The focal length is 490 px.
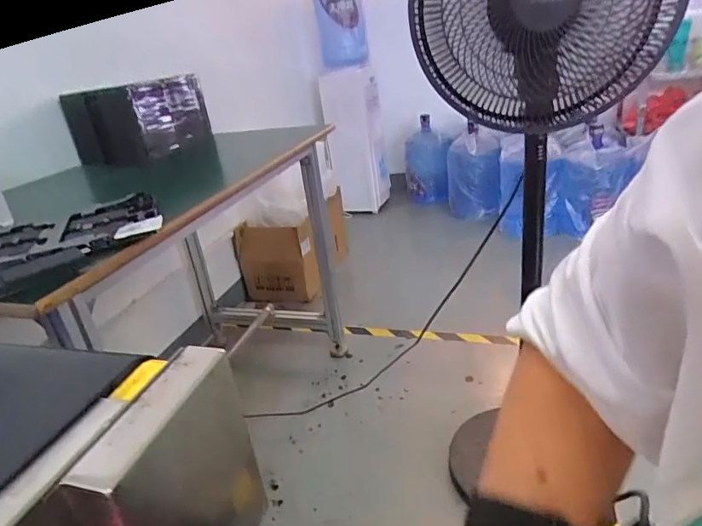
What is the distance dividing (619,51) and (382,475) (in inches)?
40.46

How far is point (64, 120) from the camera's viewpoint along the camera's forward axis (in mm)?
1177

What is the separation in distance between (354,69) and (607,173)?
3.802 feet

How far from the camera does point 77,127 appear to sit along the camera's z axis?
1175 millimetres

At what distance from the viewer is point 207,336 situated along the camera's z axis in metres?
1.756

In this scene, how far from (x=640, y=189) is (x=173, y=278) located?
58.59 inches

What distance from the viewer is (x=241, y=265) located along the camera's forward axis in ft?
6.295

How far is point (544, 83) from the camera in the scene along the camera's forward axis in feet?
2.521

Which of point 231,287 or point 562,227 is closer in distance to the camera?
point 231,287

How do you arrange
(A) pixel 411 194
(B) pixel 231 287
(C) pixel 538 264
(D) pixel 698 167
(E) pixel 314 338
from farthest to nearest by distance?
(A) pixel 411 194
(B) pixel 231 287
(E) pixel 314 338
(C) pixel 538 264
(D) pixel 698 167

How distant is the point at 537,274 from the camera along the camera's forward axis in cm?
94.7

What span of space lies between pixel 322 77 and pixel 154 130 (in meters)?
1.108

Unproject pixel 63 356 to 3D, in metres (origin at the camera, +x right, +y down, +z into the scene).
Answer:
(-0.222, 0.072, 0.376)

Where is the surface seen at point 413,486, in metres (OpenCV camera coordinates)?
(0.151, 0.540, 1.176)

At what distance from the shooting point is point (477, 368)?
1.503 meters

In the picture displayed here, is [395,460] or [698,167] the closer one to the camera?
[698,167]

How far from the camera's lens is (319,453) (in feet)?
4.224

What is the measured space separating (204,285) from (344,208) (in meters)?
1.162

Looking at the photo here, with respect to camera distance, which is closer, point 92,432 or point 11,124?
point 92,432

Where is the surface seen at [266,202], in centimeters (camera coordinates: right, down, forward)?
(-30.4, -21.5, 174.3)

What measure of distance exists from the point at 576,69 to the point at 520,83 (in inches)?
3.27

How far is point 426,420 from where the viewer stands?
4.452ft

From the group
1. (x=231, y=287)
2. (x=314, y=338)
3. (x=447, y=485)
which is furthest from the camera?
(x=231, y=287)
